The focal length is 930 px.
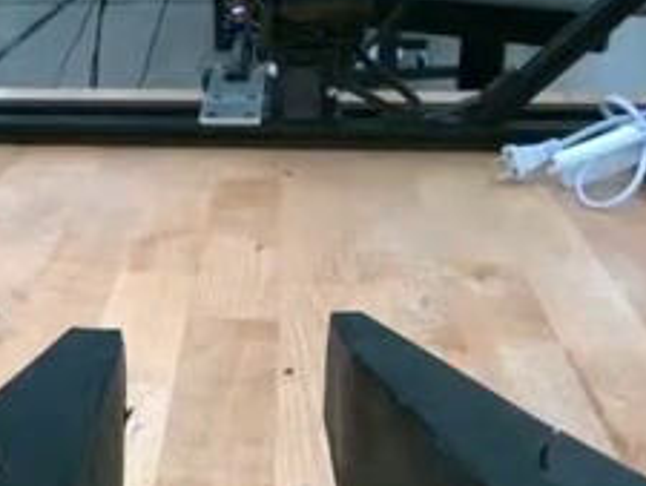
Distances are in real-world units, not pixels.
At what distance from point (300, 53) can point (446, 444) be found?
0.699 m

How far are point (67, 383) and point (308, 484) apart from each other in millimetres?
315

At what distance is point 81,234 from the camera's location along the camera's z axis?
59.2 centimetres

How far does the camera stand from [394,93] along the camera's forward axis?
0.843m

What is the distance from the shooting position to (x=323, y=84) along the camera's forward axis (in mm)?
768

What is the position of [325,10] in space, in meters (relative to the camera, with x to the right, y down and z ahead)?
(0.000, -0.178, 0.714)

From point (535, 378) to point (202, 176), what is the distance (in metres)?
0.315

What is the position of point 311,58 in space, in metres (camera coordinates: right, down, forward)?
(-0.011, -0.149, 0.758)

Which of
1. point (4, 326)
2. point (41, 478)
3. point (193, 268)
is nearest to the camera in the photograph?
point (41, 478)

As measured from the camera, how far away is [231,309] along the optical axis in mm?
511

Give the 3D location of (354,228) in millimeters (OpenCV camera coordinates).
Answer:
(18, -10, 622)

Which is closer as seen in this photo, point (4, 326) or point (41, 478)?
point (41, 478)

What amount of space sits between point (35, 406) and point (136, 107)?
0.745 metres

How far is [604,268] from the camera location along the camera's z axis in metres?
0.581

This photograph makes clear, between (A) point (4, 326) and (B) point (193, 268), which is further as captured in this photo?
(B) point (193, 268)

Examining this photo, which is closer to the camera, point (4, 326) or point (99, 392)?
point (99, 392)

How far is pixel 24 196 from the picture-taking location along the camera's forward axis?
0.644m

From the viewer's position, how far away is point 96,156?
0.726 meters

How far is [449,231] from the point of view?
24.55 inches

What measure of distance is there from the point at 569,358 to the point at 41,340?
0.263 meters

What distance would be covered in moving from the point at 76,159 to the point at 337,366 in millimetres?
651

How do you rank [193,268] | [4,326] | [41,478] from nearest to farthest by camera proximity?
[41,478], [4,326], [193,268]

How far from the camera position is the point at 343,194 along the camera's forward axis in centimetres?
67.4
